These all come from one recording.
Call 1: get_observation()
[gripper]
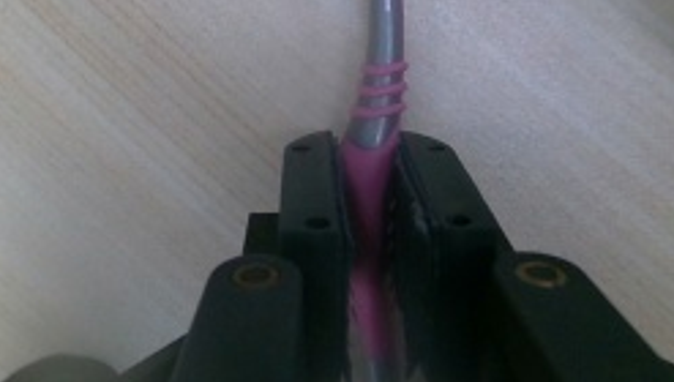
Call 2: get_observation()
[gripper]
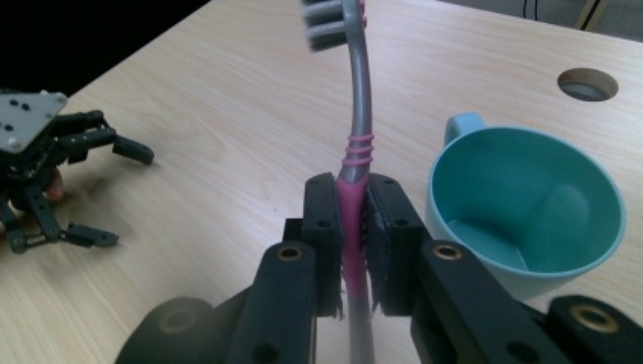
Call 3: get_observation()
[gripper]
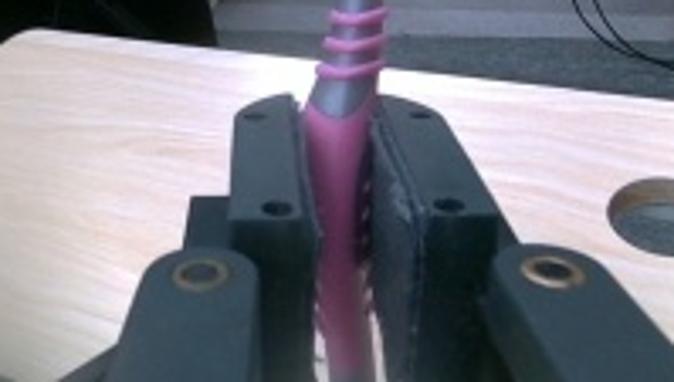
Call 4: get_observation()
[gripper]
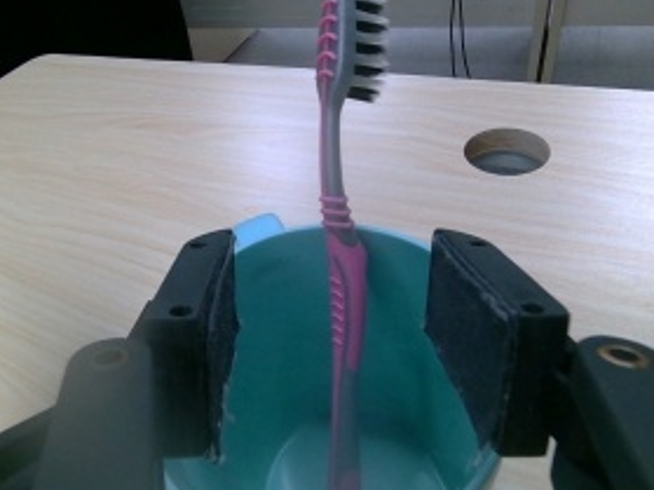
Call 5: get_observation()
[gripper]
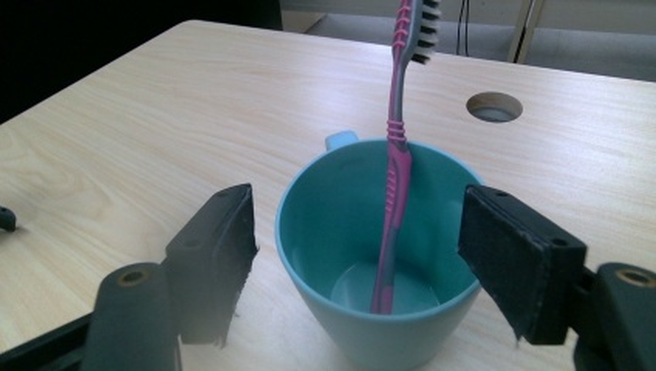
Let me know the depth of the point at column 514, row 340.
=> About 0.187 m
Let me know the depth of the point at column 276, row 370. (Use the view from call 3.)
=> About 0.083 m
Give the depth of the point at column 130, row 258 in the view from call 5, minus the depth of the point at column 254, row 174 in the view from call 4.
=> -0.083 m
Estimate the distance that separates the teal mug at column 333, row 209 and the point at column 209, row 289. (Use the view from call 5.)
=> About 0.116 m
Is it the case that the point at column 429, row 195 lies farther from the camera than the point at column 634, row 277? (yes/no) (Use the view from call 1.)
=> No
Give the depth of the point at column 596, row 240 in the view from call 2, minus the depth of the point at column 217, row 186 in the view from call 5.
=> -0.144 m
